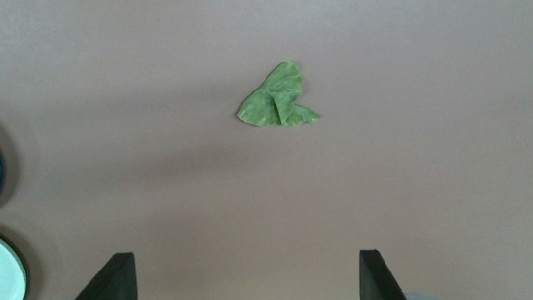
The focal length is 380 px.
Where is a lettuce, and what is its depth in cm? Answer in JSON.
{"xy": [278, 101], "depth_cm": 58.8}
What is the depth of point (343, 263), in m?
0.671
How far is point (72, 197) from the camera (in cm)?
63.0
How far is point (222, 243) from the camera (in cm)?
65.6
